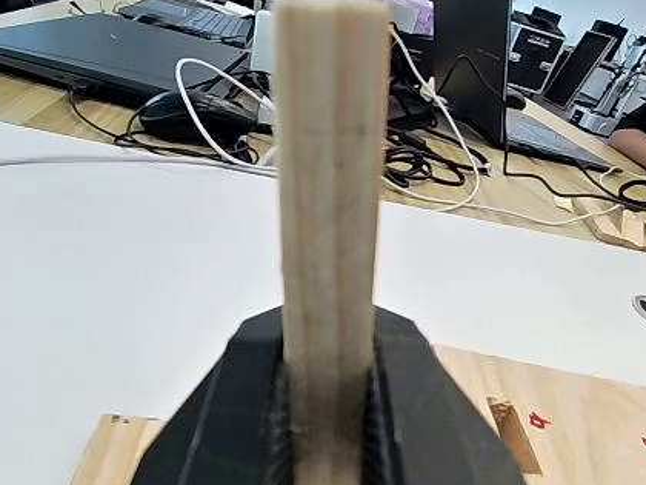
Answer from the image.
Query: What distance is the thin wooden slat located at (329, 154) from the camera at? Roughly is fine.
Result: The thin wooden slat located at (329, 154) sits about 6 centimeters away.
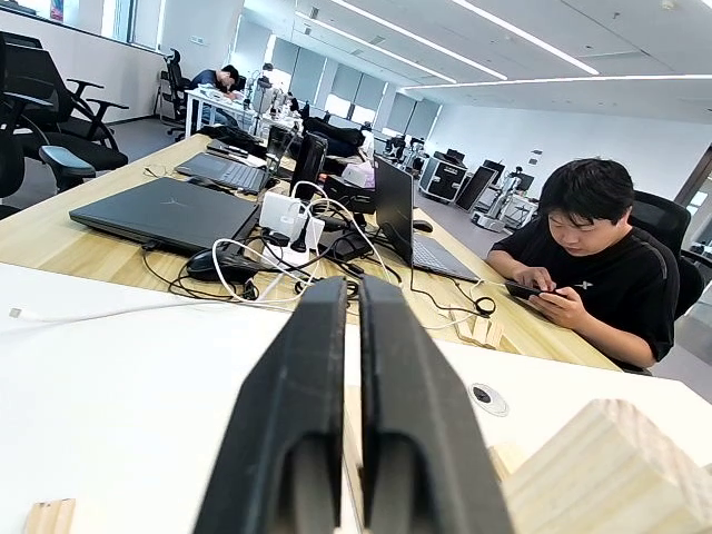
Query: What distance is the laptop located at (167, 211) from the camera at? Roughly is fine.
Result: The laptop located at (167, 211) sits about 64 centimeters away.
